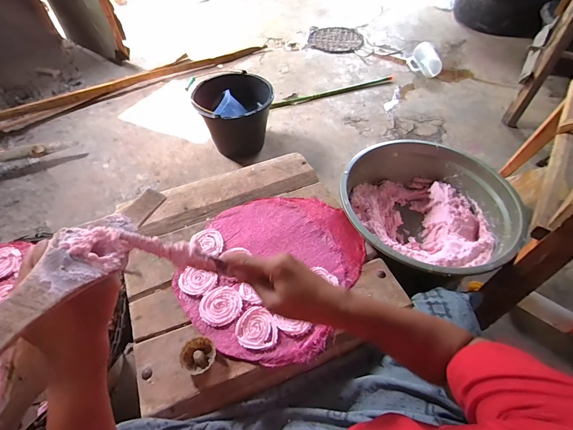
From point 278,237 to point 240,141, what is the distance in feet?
2.313

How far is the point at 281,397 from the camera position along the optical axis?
553 millimetres

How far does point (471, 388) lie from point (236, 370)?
1.184 feet

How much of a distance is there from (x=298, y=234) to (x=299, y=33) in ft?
6.130

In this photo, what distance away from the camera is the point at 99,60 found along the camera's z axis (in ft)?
6.360

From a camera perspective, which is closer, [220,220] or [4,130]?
[220,220]

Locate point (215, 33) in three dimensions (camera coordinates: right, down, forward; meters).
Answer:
(-0.491, -1.257, 2.158)

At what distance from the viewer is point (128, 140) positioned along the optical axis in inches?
57.42

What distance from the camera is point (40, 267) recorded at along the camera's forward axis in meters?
0.273

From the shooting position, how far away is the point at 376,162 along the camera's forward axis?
0.881 meters

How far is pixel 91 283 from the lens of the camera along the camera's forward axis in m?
0.286

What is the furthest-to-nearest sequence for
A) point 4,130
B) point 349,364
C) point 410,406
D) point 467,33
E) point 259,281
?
point 467,33 → point 4,130 → point 349,364 → point 410,406 → point 259,281

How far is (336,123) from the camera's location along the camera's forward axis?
4.907 ft

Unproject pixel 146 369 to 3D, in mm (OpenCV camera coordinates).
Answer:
(-243, 268, 540)

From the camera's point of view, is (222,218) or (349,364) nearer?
(349,364)

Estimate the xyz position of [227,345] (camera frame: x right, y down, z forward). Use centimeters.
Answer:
(-10.5, 23.5, 55.9)

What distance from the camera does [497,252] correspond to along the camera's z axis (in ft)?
2.333

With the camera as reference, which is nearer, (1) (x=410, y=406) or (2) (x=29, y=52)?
(1) (x=410, y=406)

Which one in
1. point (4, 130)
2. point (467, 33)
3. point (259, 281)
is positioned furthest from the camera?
point (467, 33)

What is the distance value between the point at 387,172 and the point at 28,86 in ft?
6.626

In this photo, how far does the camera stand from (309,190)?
31.73 inches

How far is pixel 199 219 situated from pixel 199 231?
47 mm

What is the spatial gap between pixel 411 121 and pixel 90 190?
147.1 centimetres
